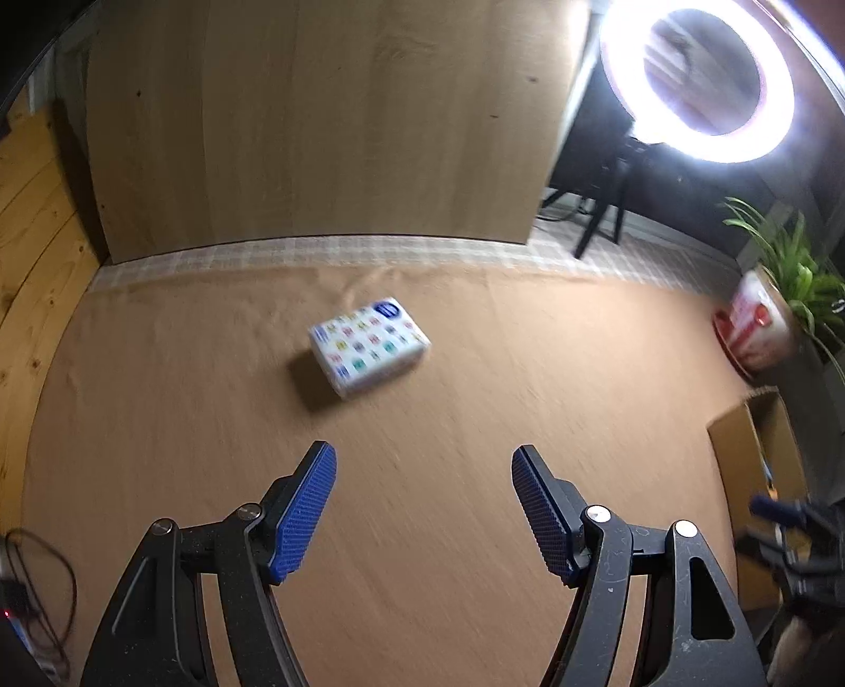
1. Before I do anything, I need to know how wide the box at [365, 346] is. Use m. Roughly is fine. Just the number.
0.08
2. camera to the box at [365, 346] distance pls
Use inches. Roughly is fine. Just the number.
9
